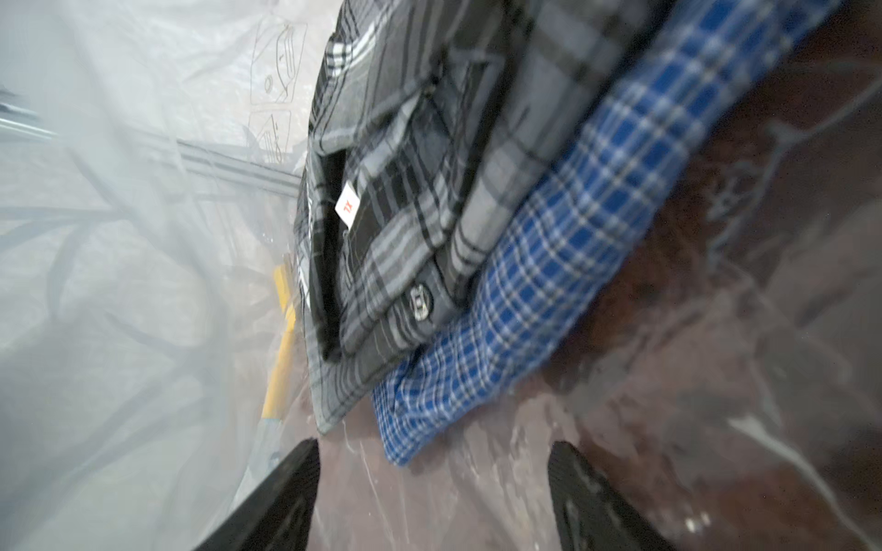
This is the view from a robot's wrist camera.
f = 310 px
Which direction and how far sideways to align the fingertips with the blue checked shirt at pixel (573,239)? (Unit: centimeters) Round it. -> Maybe 3 cm right.
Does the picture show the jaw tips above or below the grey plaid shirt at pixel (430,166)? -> The jaw tips appear below the grey plaid shirt at pixel (430,166) in the picture.
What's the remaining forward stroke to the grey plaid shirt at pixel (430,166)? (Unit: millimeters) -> 49 mm or so.
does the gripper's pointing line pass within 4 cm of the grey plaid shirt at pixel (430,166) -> Nope.
